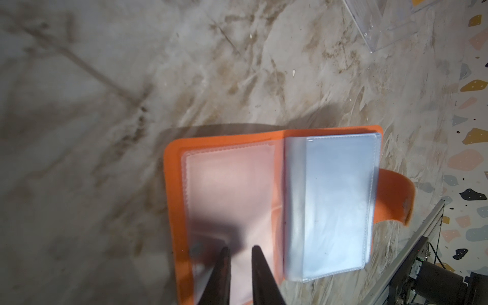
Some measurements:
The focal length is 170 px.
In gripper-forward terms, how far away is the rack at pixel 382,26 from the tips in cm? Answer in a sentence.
In the pointing direction, the distance still to close between the jaws and the rack at pixel 382,26 is 14.4 centimetres.
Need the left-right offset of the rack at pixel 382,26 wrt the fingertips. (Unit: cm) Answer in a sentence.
Measured left/right from the fingertips, the rack at pixel 382,26 sits 14.3 centimetres to the right.
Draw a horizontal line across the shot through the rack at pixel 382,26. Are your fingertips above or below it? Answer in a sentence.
In the shot, the fingertips are below the rack at pixel 382,26.
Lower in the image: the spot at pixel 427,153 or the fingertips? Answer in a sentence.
The fingertips are lower in the image.
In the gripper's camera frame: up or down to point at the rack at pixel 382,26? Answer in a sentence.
Per the wrist feed, pointing the jaws at the rack at pixel 382,26 needs a move up.
